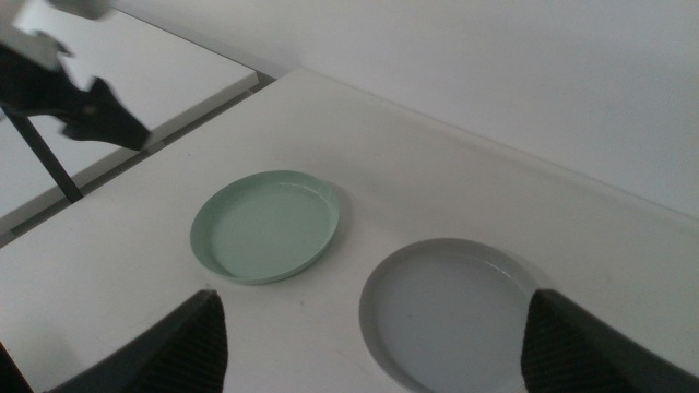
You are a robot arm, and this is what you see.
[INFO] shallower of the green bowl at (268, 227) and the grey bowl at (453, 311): grey bowl
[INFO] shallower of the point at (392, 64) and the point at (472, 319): point at (472, 319)
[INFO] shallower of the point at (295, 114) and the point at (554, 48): point at (554, 48)
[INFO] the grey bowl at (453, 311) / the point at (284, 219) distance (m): 0.241
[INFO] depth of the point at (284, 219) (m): 0.631
